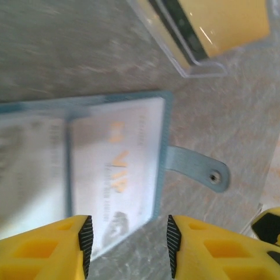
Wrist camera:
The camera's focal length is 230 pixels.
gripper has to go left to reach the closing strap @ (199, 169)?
No.
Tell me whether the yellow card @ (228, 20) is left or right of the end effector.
Right.
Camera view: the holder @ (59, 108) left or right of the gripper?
Left.
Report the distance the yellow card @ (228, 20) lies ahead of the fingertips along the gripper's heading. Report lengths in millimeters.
78 millimeters.
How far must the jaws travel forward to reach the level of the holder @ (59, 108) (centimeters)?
2.7 centimeters.
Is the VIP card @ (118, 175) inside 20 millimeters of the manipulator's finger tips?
No.
